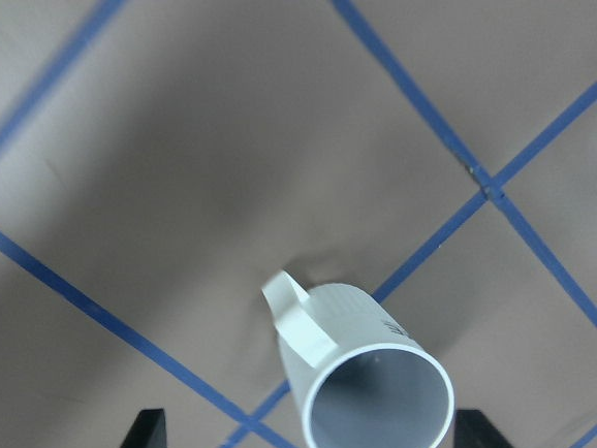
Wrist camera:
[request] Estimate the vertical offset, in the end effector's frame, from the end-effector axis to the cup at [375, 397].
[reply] down by 6.1 centimetres
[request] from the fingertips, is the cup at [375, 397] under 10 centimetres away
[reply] no
